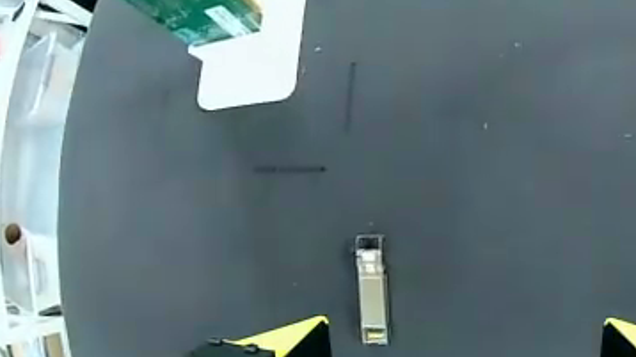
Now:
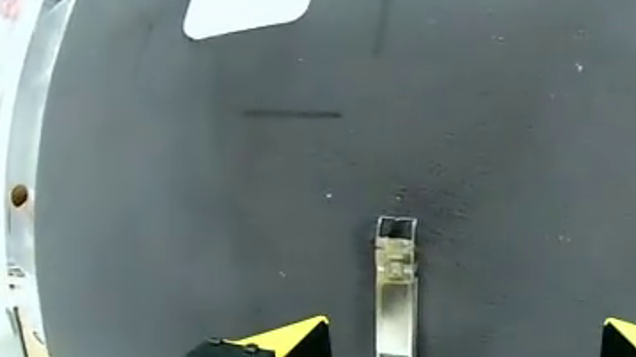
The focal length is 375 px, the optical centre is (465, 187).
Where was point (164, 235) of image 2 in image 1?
[195, 261]
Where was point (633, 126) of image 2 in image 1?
[528, 162]
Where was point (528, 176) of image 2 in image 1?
[454, 203]
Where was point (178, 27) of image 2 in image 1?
[192, 99]
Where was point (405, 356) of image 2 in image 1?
[381, 331]
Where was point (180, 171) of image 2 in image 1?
[206, 212]
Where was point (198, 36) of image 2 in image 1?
[210, 108]
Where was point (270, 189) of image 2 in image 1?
[279, 222]
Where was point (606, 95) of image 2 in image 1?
[507, 141]
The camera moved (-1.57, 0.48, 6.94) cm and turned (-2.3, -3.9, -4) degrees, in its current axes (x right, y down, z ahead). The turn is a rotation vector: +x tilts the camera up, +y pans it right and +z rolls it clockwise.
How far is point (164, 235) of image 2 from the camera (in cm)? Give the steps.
In image 1: (195, 261)
Lens distortion: too large to triangulate
Estimated depth ~ 14.5 cm
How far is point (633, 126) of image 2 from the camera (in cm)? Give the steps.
In image 1: (528, 162)
Lens distortion: too large to triangulate
Estimated depth ~ 13.8 cm
